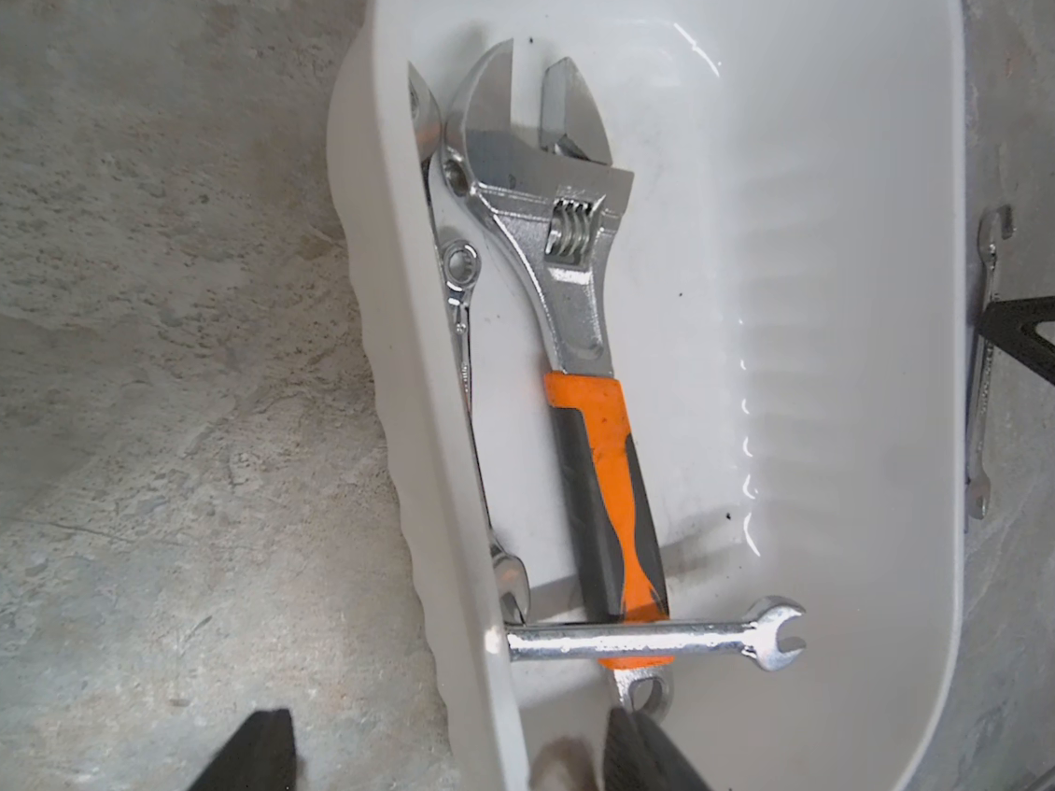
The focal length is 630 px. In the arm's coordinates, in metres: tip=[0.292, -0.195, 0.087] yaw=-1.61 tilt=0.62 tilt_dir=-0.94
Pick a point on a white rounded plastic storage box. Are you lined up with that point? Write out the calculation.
White rounded plastic storage box: at (843, 83)
Spot straight below the gripper: (319, 544)
Error right in the image ~ 0.132 m
Error up in the image ~ 0.113 m
Image right, in the arm's axes = (cos(yaw), sin(yaw)) = (cos(-1.61), sin(-1.61)) = (-0.039, -0.999)
Image up, in the arm's axes = (-sin(yaw), cos(yaw)) = (0.999, -0.039)
Move = error right * image right + error up * image up = 0.132 * (-0.039, -0.999) + 0.113 * (0.999, -0.039) = (0.108, -0.136) m
New position = tip + move = (0.292, -0.195) + (0.108, -0.136) = (0.400, -0.331) m
Distance to move = sqrt(0.108**2 + (-0.136)**2) = 0.174 m
Lined up (within 0.02 m)? 0.174 >= 0.02, so no
